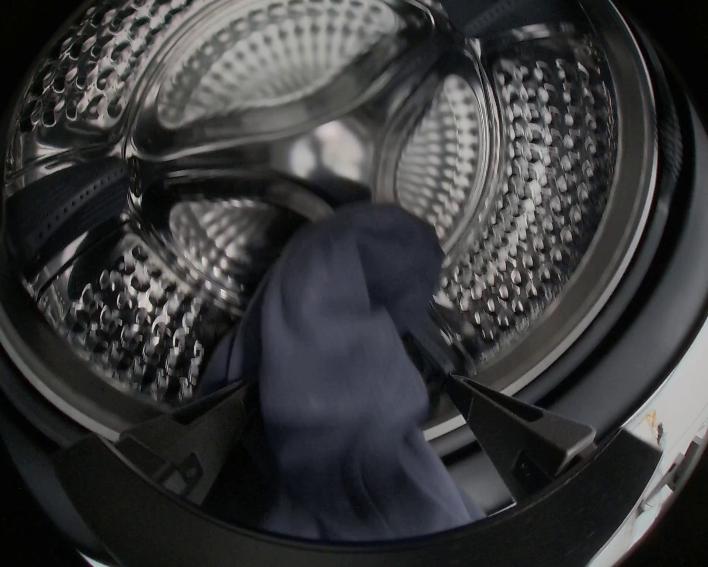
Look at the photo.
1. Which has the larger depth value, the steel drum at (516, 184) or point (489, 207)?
point (489, 207)
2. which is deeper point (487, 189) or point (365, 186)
point (487, 189)
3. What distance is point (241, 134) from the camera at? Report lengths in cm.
13.5cm
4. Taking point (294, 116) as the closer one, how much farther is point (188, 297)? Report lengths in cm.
6.9cm
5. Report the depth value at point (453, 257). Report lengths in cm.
29.5cm
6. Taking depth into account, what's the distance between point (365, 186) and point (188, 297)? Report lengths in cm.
26.1cm
